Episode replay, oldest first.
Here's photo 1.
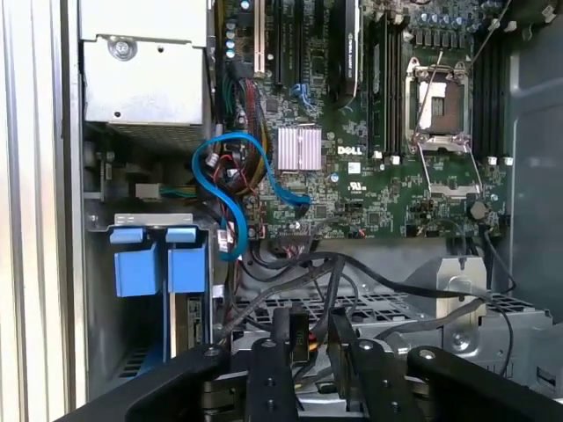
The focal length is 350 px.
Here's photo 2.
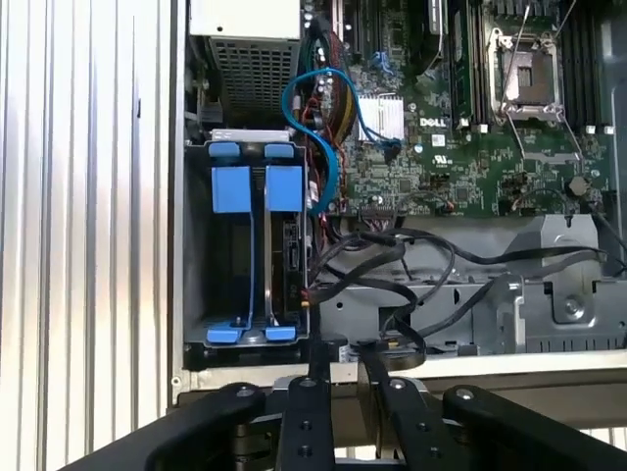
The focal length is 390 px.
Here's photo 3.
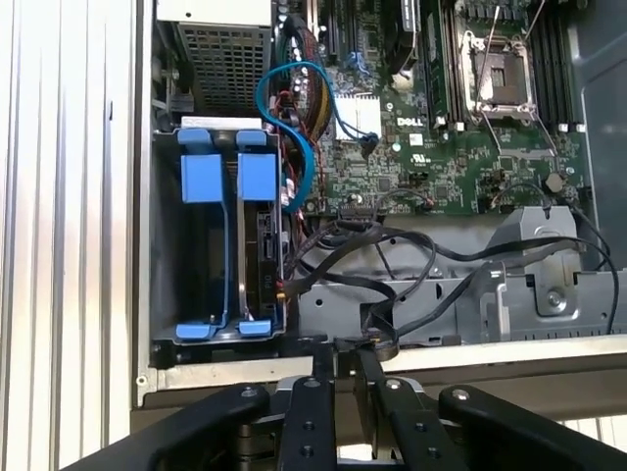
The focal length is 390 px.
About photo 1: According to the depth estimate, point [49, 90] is 7 inches from the camera.
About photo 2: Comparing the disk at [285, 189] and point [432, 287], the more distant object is point [432, 287].
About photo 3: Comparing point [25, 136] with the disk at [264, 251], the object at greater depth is point [25, 136].
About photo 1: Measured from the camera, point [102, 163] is 8 inches away.
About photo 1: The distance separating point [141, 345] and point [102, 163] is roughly 7 inches.
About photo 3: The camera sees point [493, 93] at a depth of 16 inches.
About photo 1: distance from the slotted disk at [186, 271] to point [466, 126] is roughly 13 inches
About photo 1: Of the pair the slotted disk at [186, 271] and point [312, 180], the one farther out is point [312, 180].
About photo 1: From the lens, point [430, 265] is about 12 inches away.
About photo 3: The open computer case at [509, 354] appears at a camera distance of 8 inches.
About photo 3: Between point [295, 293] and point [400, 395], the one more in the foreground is point [400, 395].
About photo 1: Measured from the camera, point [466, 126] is 15 inches away.
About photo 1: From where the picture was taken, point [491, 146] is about 15 inches away.
